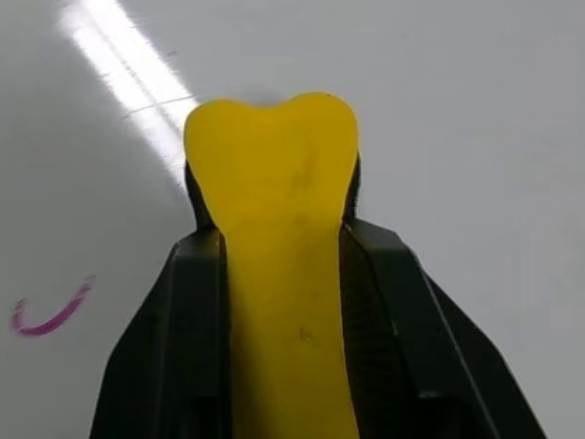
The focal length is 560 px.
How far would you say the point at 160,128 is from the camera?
132 mm

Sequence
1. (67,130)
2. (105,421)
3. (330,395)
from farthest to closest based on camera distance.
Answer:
(67,130) > (330,395) > (105,421)

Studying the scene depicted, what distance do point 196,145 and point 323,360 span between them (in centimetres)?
4.4

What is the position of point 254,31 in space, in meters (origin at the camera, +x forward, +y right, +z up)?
(0.140, -0.010, 0.048)

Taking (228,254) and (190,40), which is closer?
(228,254)

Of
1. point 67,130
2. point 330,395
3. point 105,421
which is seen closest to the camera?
point 105,421

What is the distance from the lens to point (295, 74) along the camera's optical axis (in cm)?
14.0

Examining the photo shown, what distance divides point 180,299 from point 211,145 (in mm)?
38

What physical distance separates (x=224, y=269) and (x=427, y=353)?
29mm

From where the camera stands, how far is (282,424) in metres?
0.09

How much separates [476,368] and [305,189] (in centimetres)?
4.3

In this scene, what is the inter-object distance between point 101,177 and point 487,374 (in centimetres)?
9.3

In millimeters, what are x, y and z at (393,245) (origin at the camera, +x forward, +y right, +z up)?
(82, 14, -4)

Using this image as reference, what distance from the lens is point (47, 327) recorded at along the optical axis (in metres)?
0.12

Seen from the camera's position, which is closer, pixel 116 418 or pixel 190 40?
pixel 116 418

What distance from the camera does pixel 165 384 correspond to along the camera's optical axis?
64 mm

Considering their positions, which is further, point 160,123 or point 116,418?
point 160,123

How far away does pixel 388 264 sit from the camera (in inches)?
3.07

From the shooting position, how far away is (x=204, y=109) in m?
0.10

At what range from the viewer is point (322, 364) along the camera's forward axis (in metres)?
0.09

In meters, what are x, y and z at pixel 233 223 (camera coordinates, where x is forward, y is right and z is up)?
(0.096, -0.010, -0.001)

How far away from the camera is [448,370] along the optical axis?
0.220 feet
